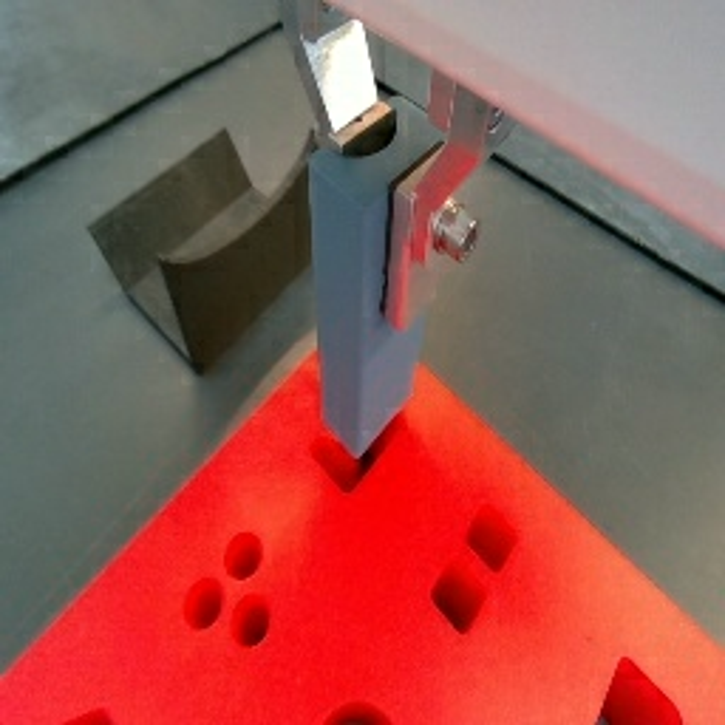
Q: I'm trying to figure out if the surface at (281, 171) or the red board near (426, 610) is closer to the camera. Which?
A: The red board near (426, 610) is closer to the camera.
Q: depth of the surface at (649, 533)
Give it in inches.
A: It's roughly 9.6 inches from the lens.
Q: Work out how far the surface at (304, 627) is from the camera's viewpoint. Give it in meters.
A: The camera is 0.171 meters from the surface at (304, 627).
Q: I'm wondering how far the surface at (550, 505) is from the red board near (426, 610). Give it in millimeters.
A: I get 68 millimeters.
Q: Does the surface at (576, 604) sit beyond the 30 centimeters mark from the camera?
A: No.
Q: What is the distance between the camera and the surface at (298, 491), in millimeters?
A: 197 millimeters or so.
